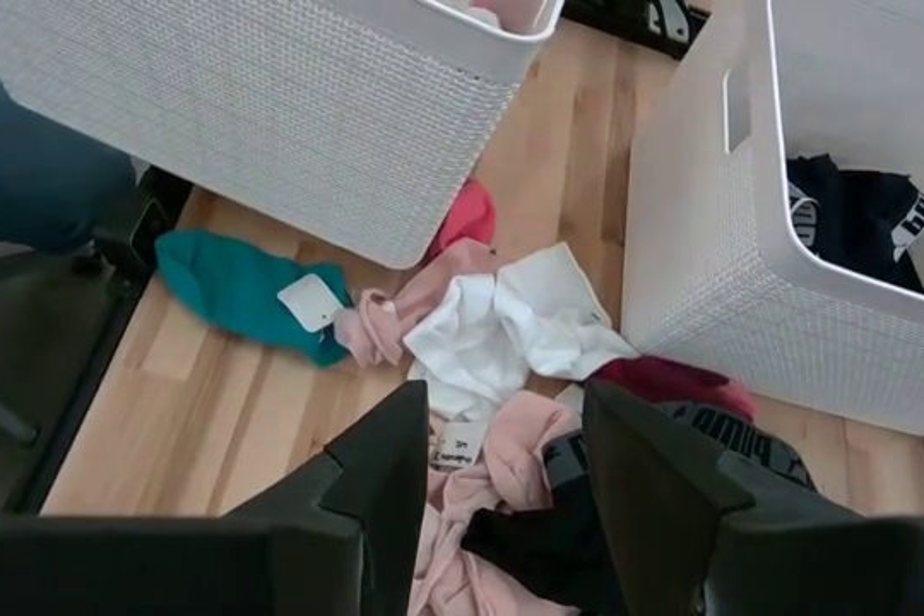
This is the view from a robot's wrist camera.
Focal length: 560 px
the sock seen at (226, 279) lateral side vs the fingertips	left
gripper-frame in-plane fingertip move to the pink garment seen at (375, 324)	6cm left / 9cm down
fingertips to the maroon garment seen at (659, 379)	37cm
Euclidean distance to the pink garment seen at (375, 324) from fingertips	30cm
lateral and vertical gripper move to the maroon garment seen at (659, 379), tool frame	16cm right / 15cm down
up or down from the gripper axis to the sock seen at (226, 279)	down
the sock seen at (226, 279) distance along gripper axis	30cm
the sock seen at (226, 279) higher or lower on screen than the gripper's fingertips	higher
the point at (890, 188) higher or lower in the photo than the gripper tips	higher
